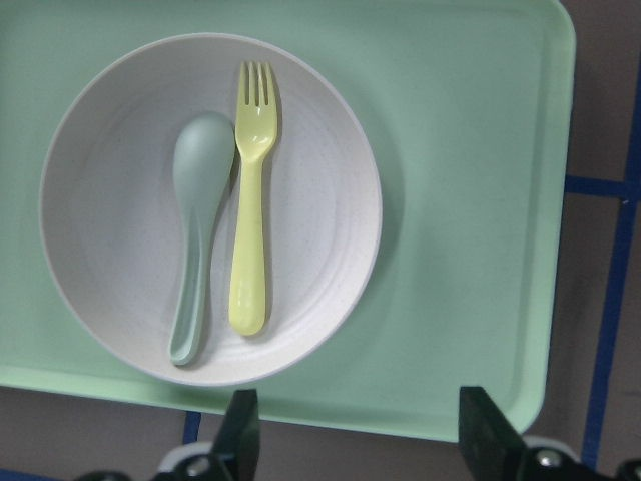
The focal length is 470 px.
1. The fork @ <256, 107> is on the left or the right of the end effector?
Left!
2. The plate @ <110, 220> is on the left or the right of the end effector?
Left!
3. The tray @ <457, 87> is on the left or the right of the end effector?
Right!
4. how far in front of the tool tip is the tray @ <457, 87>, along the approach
Still 0.133 meters.
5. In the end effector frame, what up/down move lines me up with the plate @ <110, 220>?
Offset is 0.057 meters up.
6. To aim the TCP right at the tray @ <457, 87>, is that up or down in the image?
Head up to aim at the tray @ <457, 87>.
